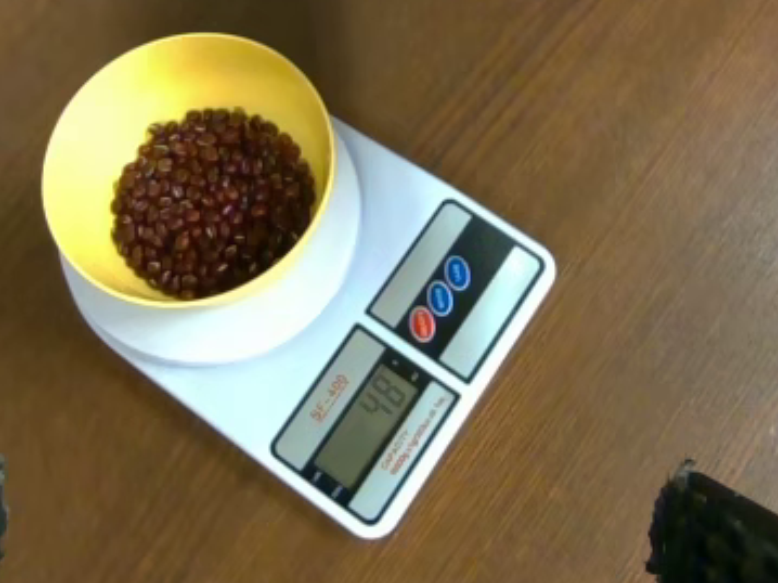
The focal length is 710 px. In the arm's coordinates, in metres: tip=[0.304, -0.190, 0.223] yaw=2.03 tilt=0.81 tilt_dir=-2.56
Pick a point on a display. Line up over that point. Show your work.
Display: at (360, 436)
Where the gripper would land: (403, 509)
Gap right in the image ≈ -0.018 m
Gap up in the image ≈ 0.030 m
Image right, in the arm's axes = (cos(yaw), sin(yaw)) = (cos(2.03), sin(2.03)) = (-0.443, 0.896)
Image up, in the arm's axes = (-sin(yaw), cos(yaw)) = (-0.896, -0.443)
Move = gap right * image right + gap up * image up = -0.018 * (-0.443, 0.896) + 0.030 * (-0.896, -0.443) = (-0.019, -0.029) m
Goal = tip + move = (0.304, -0.190) + (-0.019, -0.029) = (0.285, -0.219) m
Distance to move = sqrt((-0.019)^2 + (-0.029)^2) = 0.035 m
Lined up before the move (within 0.02 m)? 0.035 >= 0.02, so no
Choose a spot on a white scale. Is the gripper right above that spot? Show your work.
White scale: at (334, 371)
Where the gripper would land: (403, 509)
Gap right in the image ≈ -0.028 m
Gap up in the image ≈ 0.058 m
Image right, in the arm's axes = (cos(yaw), sin(yaw)) = (cos(2.03), sin(2.03)) = (-0.443, 0.896)
Image up, in the arm's axes = (-sin(yaw), cos(yaw)) = (-0.896, -0.443)
Move = gap right * image right + gap up * image up = -0.028 * (-0.443, 0.896) + 0.058 * (-0.896, -0.443) = (-0.040, -0.051) m
Goal = tip + move = (0.304, -0.190) + (-0.040, -0.051) = (0.264, -0.241) m
Distance to move = sqrt((-0.040)^2 + (-0.051)^2) = 0.065 m
Lined up (within 0.02 m)? 0.065 >= 0.02, so no
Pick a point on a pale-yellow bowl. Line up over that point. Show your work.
Pale-yellow bowl: at (187, 72)
Where the gripper would land: (403, 509)
Gap right in the image ≈ -0.089 m
Gap up in the image ≈ 0.183 m
Image right, in the arm's axes = (cos(yaw), sin(yaw)) = (cos(2.03), sin(2.03)) = (-0.443, 0.896)
Image up, in the arm's axes = (-sin(yaw), cos(yaw)) = (-0.896, -0.443)
Move = gap right * image right + gap up * image up = -0.089 * (-0.443, 0.896) + 0.183 * (-0.896, -0.443) = (-0.125, -0.161) m
Goal = tip + move = (0.304, -0.190) + (-0.125, -0.161) = (0.179, -0.351) m
Distance to move = sqrt((-0.125)^2 + (-0.161)^2) = 0.204 m
Lined up before the move (within 0.02 m)? 0.204 >= 0.02, so no
